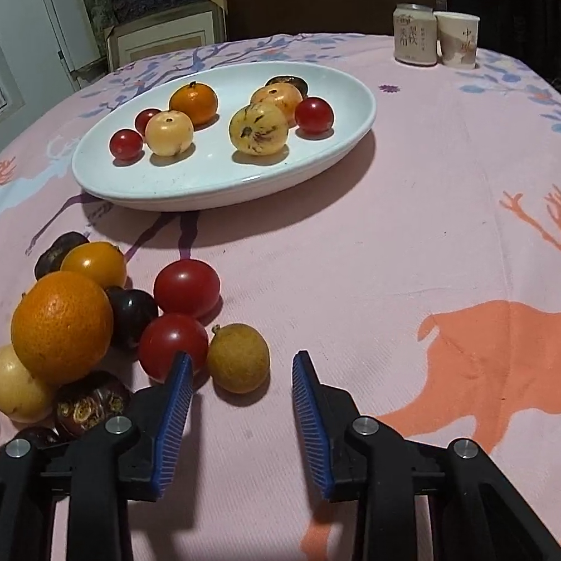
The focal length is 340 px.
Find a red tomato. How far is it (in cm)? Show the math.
Position in the image: (186, 285)
Edge pixels: (154, 282), (219, 292)
Size in pixels = √((219 - 154)² + (292 - 282)²) = 66 px
True size ≈ 3.1 cm
Distance = focal length × true size / size in pixels = 340 × 3.1 / 66 = 16.0 cm
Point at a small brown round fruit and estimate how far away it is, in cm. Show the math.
Position in the image: (239, 351)
Edge pixels: (238, 323), (238, 393)
Size in pixels = 393 - 323 = 70 px
True size ≈ 2.7 cm
Distance = focal length × true size / size in pixels = 340 × 2.7 / 70 = 13.1 cm
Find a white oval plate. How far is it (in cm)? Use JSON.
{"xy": [152, 182], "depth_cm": 24.8}
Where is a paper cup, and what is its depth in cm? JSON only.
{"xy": [456, 29], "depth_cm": 31.3}
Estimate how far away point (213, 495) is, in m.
0.111
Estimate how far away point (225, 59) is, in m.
0.502
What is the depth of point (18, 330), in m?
0.112
